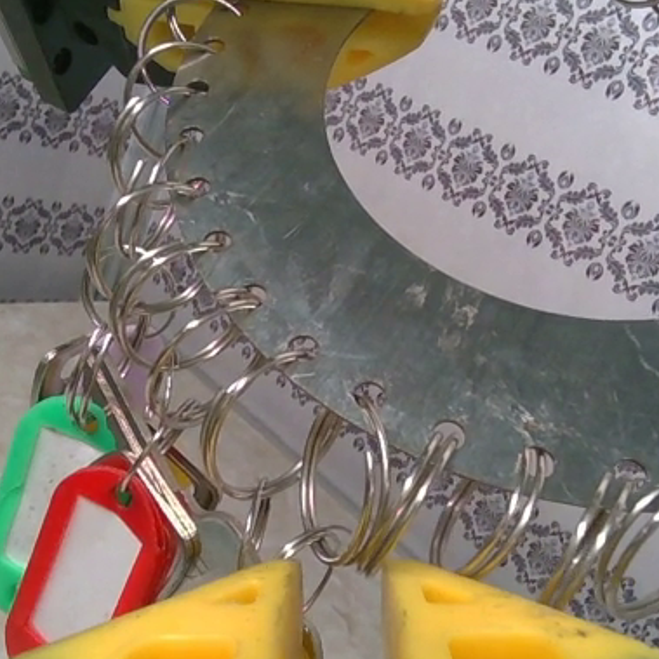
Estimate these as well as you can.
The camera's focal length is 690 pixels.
Question: One statement says the green tag near 49,449 is right of the image centre; another says it is left. Which should be rejected, the first or the second?
Answer: the first

Question: If this photo were turned upside down, which would then appear higher in it: the green tag near 49,449 or the red-tagged key near 103,557?
Answer: the red-tagged key

